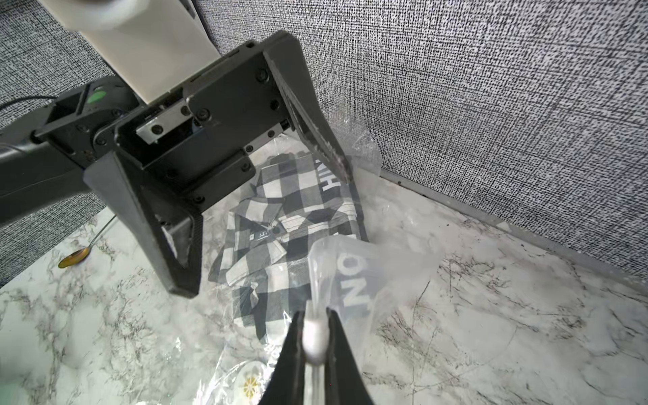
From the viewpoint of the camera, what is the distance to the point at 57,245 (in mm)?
561

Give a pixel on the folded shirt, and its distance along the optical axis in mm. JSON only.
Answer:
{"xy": [279, 224], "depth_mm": 412}

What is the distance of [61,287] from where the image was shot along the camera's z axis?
48.6 centimetres

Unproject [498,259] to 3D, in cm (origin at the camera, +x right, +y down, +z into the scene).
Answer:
(29.3, 9.4, 36.1)

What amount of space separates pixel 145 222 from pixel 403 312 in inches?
13.94

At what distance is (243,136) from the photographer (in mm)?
137

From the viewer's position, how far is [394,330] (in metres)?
0.332

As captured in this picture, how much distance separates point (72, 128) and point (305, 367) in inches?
7.20

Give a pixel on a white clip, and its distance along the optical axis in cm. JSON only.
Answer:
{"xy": [312, 333], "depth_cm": 7.9}

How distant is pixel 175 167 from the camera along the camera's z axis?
0.135 m

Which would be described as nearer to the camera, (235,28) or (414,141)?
(414,141)

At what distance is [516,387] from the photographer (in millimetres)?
276

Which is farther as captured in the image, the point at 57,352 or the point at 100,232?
the point at 100,232

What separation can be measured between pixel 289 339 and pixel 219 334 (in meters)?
0.369

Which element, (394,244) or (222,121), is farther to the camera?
(394,244)

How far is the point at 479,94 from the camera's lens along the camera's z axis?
1.081 feet

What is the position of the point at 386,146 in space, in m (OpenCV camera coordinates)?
(0.157, -0.104, 0.503)

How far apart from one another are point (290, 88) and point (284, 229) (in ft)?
1.027

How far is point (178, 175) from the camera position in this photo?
13.9 cm
